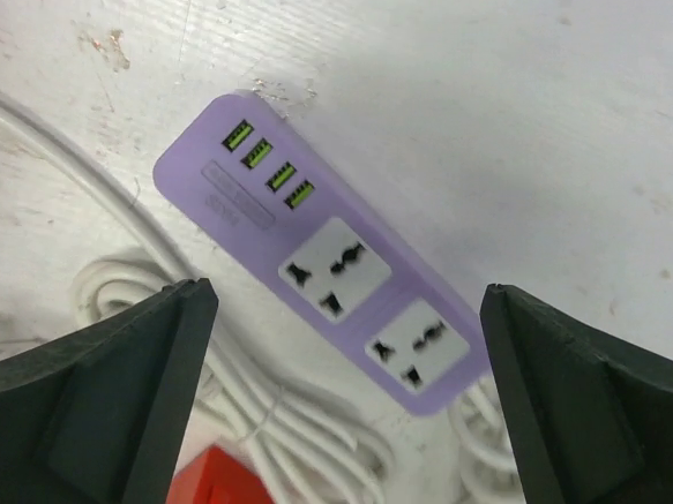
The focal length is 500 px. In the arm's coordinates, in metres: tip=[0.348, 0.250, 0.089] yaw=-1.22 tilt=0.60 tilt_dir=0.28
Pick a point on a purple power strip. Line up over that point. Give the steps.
Purple power strip: at (278, 209)
Where the gripper would land: (340, 238)
Offset right in the picture ~ -0.023 m
Offset up in the picture ~ 0.012 m
Picture right, in the arm's axes = (cos(yaw), sin(yaw)) = (cos(-1.22), sin(-1.22)) = (0.344, -0.939)
Picture up, in the arm's axes = (-sin(yaw), cos(yaw)) = (0.939, 0.344)
Move = offset right * picture right + offset up * picture up = -0.023 * (0.344, -0.939) + 0.012 * (0.939, 0.344) = (0.003, 0.026) m
Goal = tip + move = (0.348, 0.250) + (0.003, 0.026) = (0.351, 0.276) m
Distance to move = sqrt(0.003**2 + 0.026**2) = 0.026 m
Already lined up (within 0.02 m)? 0.026 >= 0.02, so no
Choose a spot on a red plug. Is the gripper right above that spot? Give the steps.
Red plug: at (214, 481)
Where the gripper would land: (340, 238)
Offset right in the picture ~ -0.060 m
Offset up in the picture ~ -0.124 m
Picture right, in the arm's axes = (cos(yaw), sin(yaw)) = (cos(-1.22), sin(-1.22)) = (0.344, -0.939)
Picture up, in the arm's axes = (-sin(yaw), cos(yaw)) = (0.939, 0.344)
Move = offset right * picture right + offset up * picture up = -0.060 * (0.344, -0.939) + (-0.124) * (0.939, 0.344) = (-0.137, 0.014) m
Goal = tip + move = (0.348, 0.250) + (-0.137, 0.014) = (0.211, 0.264) m
Distance to move = sqrt((-0.137)**2 + 0.014**2) = 0.138 m
Lined up (within 0.02 m)? 0.138 >= 0.02, so no
